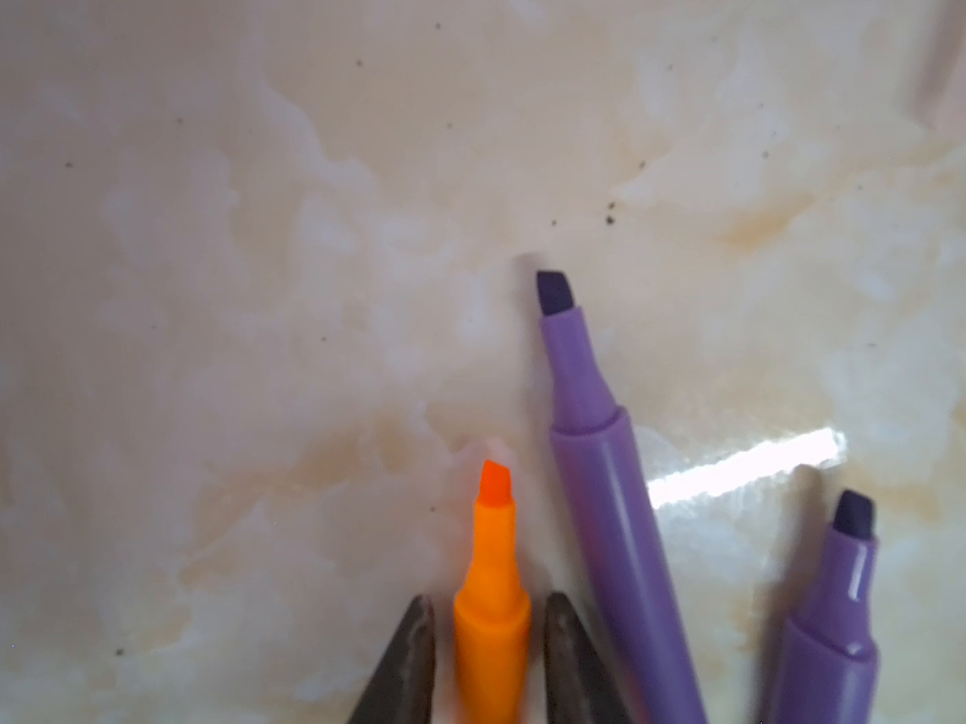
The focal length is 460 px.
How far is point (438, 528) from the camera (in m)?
0.09
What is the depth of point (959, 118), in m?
0.08
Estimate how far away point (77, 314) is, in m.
0.09
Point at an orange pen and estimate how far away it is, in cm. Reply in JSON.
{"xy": [490, 588], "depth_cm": 8.0}
